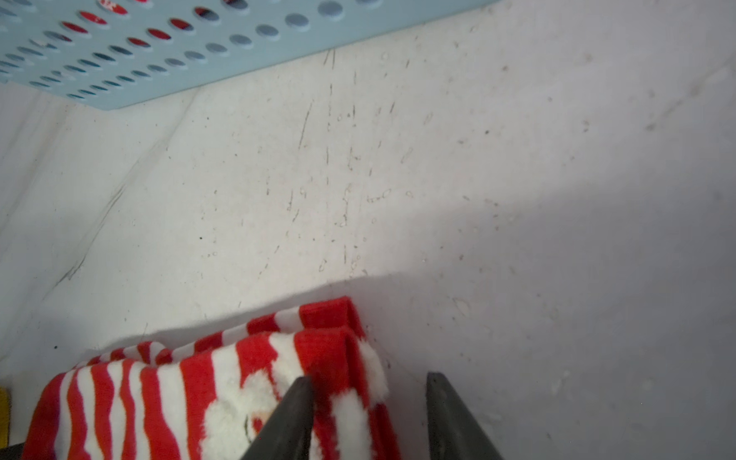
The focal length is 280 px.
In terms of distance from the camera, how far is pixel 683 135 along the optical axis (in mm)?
76

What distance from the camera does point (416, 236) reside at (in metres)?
0.10

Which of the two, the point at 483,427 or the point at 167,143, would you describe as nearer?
the point at 483,427

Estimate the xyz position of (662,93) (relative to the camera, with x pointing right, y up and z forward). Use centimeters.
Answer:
(8.2, 3.5, 7.9)

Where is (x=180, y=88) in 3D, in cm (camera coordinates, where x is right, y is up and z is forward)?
(-11.4, 8.0, 17.0)

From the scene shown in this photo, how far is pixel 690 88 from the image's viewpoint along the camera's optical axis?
0.250 feet

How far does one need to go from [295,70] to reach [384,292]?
10.6cm

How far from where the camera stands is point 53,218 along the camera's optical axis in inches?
9.43

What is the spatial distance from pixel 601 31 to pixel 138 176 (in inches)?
9.71

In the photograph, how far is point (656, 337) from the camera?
0.07m

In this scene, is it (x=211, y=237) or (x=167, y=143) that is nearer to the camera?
(x=211, y=237)

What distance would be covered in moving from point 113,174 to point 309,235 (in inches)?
7.09

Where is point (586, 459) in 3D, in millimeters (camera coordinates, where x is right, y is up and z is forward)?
(62, -61, 79)

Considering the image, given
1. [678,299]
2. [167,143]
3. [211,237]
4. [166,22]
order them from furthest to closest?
[167,143] > [211,237] > [166,22] > [678,299]

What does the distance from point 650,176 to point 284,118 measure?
0.14 meters

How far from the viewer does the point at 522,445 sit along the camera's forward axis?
86 millimetres

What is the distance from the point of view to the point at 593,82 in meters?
0.09

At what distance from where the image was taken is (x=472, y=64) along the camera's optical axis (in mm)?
101

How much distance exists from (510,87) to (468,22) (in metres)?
0.03

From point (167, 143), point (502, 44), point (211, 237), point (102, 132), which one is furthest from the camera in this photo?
point (102, 132)

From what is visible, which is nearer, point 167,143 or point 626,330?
point 626,330

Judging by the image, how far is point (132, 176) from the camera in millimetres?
190

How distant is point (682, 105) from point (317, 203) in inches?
4.72
